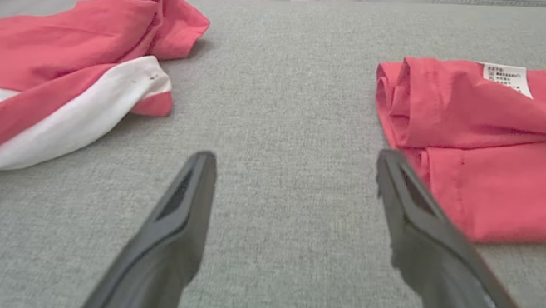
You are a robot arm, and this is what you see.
Determine whether the point at (156, 138) or the point at (288, 188) is closer to the camera. Use a full sentence.
Depth-wise, of the point at (156, 138) and the point at (288, 188), the nearer is the point at (288, 188).
Determine whether the point at (432, 262) or the point at (113, 155) is closer to the camera. Use a full sentence.
Depth-wise, of the point at (432, 262) and the point at (113, 155), the nearer is the point at (432, 262).
Determine whether the point at (89, 196) or the point at (400, 18) is closer to the camera. Use a full sentence.
Depth-wise, of the point at (89, 196) and the point at (400, 18), the nearer is the point at (89, 196).
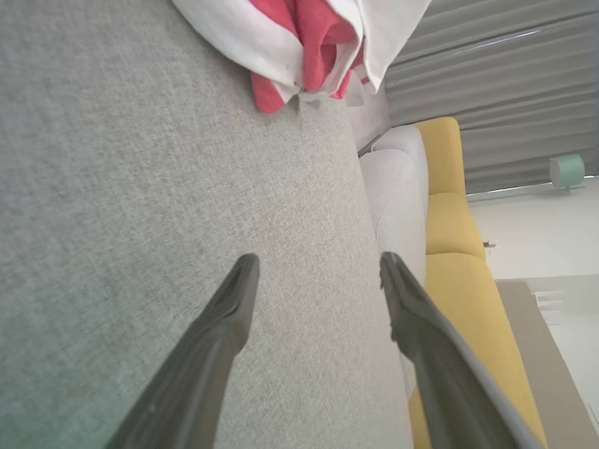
Determine whether the point at (418, 352) or the point at (546, 87) is closer to the camera. Use a full sentence.
Depth-wise, of the point at (418, 352) and the point at (546, 87), the nearer is the point at (418, 352).
Determine whether the point at (471, 192) or the point at (223, 211) is closer to the camera. Use a full sentence.
Depth-wise, of the point at (471, 192) and the point at (223, 211), the nearer is the point at (223, 211).
Determine whether the point at (135, 355) or the point at (287, 313) is closer to the camera. Use a full sentence.
Depth-wise, of the point at (135, 355) and the point at (287, 313), the nearer is the point at (135, 355).
